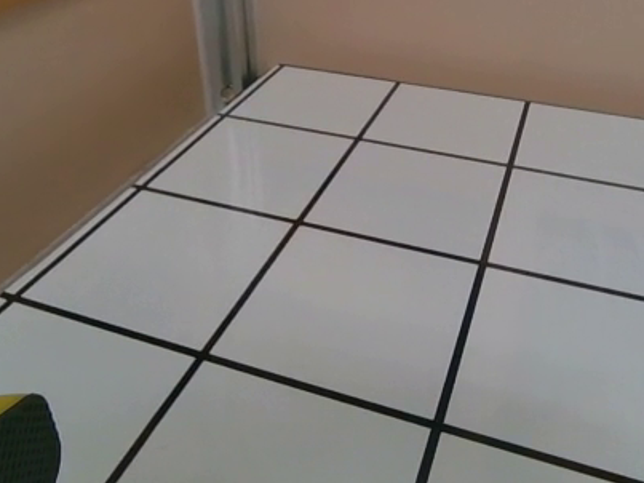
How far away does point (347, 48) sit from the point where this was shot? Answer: 504 mm.
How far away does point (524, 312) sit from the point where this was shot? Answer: 284 mm.
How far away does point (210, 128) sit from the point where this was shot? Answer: 434 mm.
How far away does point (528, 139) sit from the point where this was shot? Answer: 414 mm.
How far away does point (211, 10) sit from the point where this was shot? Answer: 478 mm.
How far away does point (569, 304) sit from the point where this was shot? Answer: 288 mm.
